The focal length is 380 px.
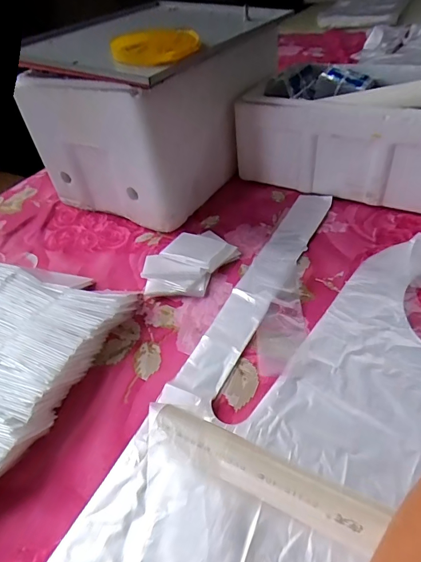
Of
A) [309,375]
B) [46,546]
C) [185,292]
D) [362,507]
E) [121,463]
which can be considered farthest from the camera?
[185,292]

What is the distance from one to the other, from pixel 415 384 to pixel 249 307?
0.206m

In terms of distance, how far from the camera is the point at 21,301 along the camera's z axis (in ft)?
1.647

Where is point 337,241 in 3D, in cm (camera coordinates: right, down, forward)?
(19.4, -6.0, 58.4)

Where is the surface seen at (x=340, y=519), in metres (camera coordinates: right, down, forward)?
(0.099, 0.183, 0.293)

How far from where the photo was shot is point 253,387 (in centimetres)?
42.3

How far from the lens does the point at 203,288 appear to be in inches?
20.88

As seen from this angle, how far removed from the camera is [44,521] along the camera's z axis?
1.137 feet

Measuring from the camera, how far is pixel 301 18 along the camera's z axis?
150.8cm

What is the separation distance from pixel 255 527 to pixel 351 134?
532mm

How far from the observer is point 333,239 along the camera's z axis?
59.0 centimetres

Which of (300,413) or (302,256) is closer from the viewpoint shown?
(300,413)

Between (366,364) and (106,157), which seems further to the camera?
(106,157)

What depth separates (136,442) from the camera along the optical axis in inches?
15.42

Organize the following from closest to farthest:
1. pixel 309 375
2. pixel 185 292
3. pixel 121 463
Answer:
1. pixel 121 463
2. pixel 309 375
3. pixel 185 292

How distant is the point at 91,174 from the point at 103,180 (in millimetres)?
23

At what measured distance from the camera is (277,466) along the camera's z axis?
330mm

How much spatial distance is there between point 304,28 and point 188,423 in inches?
68.26

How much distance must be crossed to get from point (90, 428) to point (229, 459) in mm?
161

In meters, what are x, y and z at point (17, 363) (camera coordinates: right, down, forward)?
(-0.213, 0.091, 0.422)

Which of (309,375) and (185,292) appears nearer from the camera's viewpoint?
(309,375)

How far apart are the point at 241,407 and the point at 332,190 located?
42.5 cm

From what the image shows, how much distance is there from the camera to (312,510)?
0.303 m
